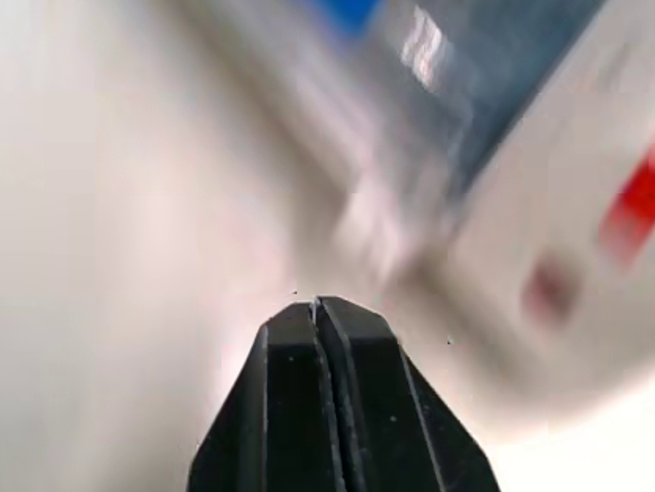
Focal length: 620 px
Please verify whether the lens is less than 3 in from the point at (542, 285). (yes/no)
no
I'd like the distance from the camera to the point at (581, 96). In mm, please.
The depth of the point at (581, 96) is 133 mm.
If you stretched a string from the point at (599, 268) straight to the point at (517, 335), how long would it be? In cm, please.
The estimated distance from the point at (517, 335) to the point at (599, 268) is 3.7 cm.
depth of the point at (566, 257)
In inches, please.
Seen from the camera, the point at (566, 257) lies at a depth of 5.5 in.
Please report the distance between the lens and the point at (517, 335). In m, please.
The distance from the camera to the point at (517, 335) is 0.162 m.
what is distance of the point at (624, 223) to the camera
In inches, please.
In camera coordinates, the point at (624, 223) has a depth of 4.8 in.
